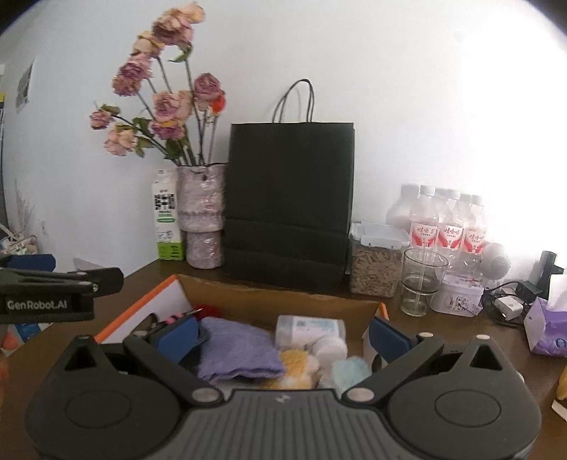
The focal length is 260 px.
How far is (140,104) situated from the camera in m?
0.63

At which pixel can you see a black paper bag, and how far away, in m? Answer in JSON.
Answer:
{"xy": [289, 202], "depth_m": 0.490}

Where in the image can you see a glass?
[422,283]

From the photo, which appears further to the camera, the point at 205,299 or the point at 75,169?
the point at 75,169

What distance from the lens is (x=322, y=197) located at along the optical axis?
46.3 centimetres

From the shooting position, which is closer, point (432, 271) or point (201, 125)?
point (432, 271)

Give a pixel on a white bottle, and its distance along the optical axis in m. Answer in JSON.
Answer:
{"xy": [312, 327], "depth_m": 0.303}

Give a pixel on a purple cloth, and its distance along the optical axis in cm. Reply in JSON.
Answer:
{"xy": [237, 349], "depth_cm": 26.3}

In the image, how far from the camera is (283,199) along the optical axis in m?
0.49

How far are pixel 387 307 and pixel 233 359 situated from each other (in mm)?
333

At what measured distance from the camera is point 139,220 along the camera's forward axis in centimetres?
76.8

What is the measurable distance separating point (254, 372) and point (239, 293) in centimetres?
17.6

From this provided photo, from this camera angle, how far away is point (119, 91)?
411 mm

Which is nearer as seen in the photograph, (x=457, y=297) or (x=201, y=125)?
(x=457, y=297)

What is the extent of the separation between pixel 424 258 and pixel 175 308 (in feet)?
1.51

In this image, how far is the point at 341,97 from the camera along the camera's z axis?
1.587ft

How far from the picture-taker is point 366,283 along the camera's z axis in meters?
0.50

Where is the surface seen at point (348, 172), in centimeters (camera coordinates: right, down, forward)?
(11.0, -14.2, 42.7)

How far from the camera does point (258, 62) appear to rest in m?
0.50

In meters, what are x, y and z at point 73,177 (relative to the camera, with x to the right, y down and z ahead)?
(-0.914, -0.340, 0.830)

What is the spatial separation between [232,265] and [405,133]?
472mm

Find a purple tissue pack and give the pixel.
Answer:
[548,331]

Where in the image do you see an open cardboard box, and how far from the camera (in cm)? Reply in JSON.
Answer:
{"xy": [269, 301], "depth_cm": 38.3}
